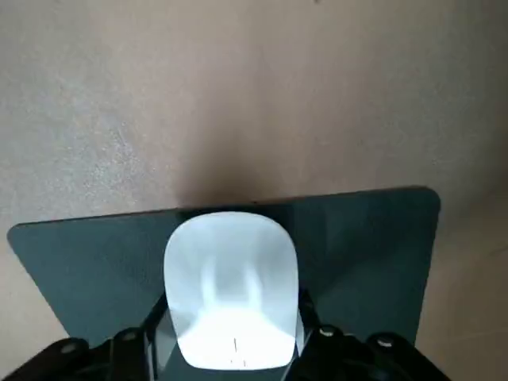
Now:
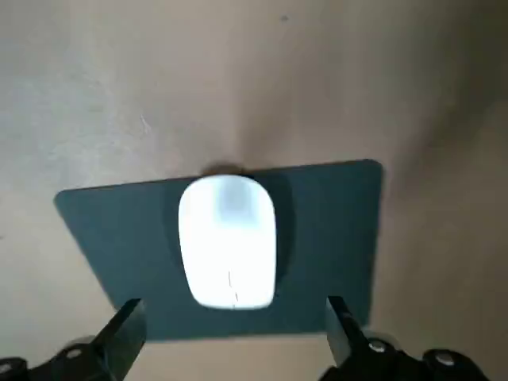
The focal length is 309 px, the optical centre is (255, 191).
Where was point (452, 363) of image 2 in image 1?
on the gripper
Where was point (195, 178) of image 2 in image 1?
[190, 212]
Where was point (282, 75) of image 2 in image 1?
[311, 73]
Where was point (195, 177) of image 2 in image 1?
[190, 210]
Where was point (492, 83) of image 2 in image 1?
out of view
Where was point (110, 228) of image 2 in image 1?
[81, 273]
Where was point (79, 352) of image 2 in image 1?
on the gripper
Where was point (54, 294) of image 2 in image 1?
[10, 353]
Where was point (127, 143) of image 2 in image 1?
[100, 164]
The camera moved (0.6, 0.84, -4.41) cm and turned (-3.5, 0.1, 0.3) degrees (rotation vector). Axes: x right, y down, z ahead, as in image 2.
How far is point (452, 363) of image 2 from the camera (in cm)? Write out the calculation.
Same point in image 1: it moves with the camera, so can't triangulate
Estimated depth ≈ 8.8 cm
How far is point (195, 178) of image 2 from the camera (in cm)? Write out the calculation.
Same point in image 1: (190, 212)
Lens distortion: small
Corrected for the turn = (190, 212) rotated by (3.5, -0.1, -0.3) degrees = (190, 193)
Shift in y = 193 - 178 = 15 px
Pixels from centre = 193 - 191 = 2 px
Depth = (focal length × move down - pixels from centre × move ahead) / shift = (309 × 0.84 - 2 × (-4.41)) / 15 = (259.56 - (-8.82)) / 15 = 268.38 / 15 = 17.9 cm
